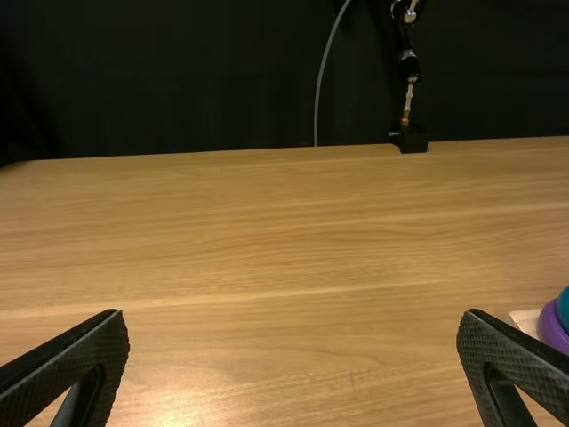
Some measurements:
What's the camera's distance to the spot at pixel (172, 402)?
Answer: 0.230 m, roughly.
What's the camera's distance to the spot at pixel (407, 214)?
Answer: 0.424 m, roughly.
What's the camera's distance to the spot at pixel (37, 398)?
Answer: 0.056 m, roughly.
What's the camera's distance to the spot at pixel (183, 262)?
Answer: 0.352 m, roughly.
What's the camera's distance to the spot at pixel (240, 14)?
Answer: 0.580 m, roughly.
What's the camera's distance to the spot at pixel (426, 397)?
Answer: 0.230 m, roughly.
